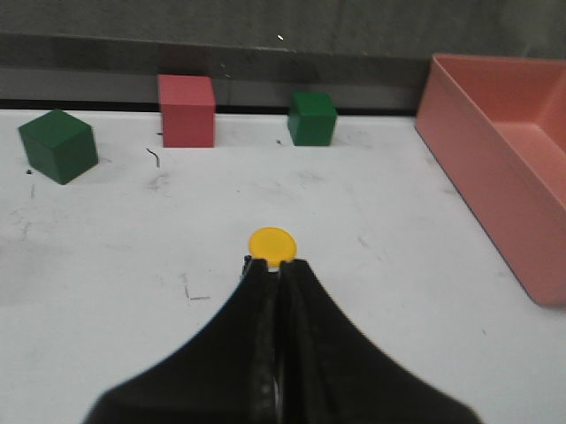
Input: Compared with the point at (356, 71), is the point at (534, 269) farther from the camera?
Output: No
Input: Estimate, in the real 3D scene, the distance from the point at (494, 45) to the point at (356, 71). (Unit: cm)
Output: 23.8 cm
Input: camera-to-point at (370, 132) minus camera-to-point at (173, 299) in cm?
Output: 23.4 cm
